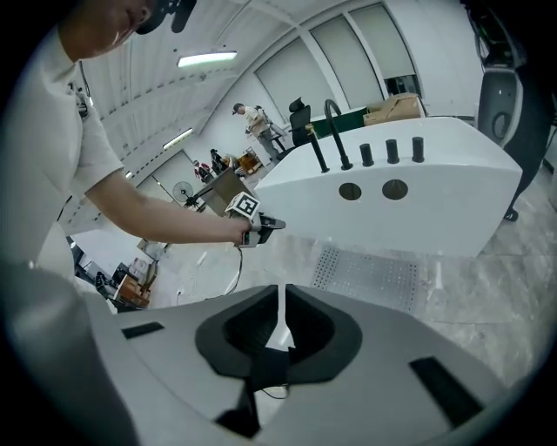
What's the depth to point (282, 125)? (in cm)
311cm
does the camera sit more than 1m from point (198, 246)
yes
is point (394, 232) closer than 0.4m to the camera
no
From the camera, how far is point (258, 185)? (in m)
0.96m
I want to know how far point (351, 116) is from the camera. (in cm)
184cm
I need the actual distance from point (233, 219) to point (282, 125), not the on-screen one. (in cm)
381cm
